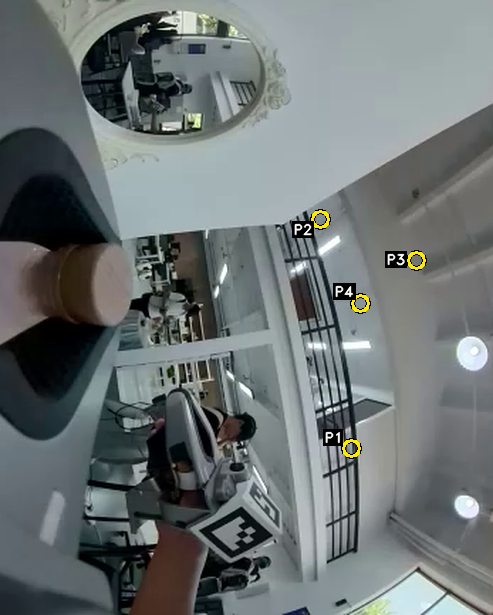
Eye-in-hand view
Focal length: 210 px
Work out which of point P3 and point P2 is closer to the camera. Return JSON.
{"value": "point P3"}
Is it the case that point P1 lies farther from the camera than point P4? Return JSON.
{"value": false}
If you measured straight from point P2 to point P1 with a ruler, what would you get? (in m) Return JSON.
{"value_m": 5.06}
